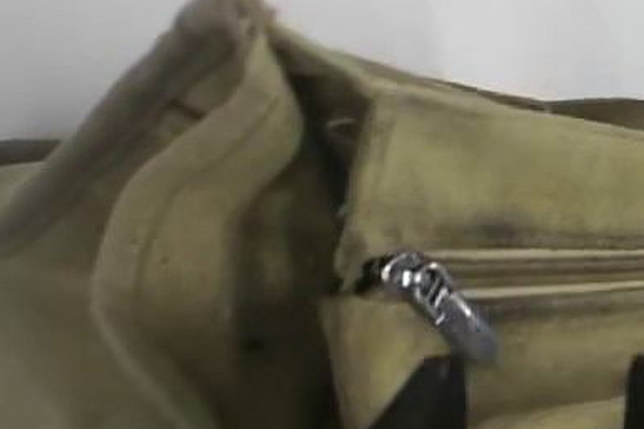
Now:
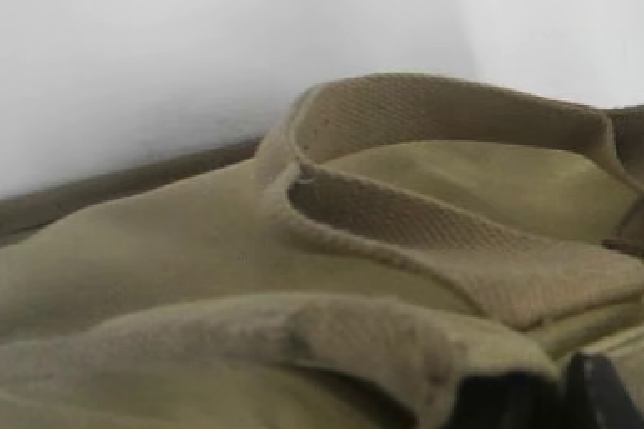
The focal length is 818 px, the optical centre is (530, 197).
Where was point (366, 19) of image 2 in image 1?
[416, 34]
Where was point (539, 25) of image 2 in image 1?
[544, 79]
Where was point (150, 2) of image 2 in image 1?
out of view
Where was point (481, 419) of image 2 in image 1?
on the gripper
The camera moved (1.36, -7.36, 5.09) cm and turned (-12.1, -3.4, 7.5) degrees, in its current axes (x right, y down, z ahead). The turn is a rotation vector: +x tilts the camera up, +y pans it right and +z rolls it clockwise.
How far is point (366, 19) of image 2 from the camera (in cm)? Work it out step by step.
Match in image 1: (416, 34)
Lens distortion: small
Corrected for the turn = (416, 34) rotated by (12.1, 3.4, -7.5) degrees = (426, -139)
Parallax in y = -139 - 19 = -158 px
Pixels from centre = -139 - 197 = -336 px
Depth = (focal length × move down - pixels from centre × move ahead) / parallax = (818 × (-7.36) - (-336) × 5.09) / (-158) = (-6020.48 - (-1710.24)) / (-158) = -4310.24 / (-158) = 27.3 cm
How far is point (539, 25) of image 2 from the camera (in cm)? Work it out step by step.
Match in image 1: (544, 79)
Lens distortion: small
Corrected for the turn = (544, 79) rotated by (12.1, 3.4, -7.5) degrees = (567, -110)
Parallax in y = -110 - 25 = -135 px
Pixels from centre = -110 - 197 = -307 px
Depth = (focal length × move down - pixels from centre × move ahead) / parallax = (818 × (-7.36) - (-307) × 5.09) / (-135) = (-6020.48 - (-1562.63)) / (-135) = -4457.85 / (-135) = 33.0 cm
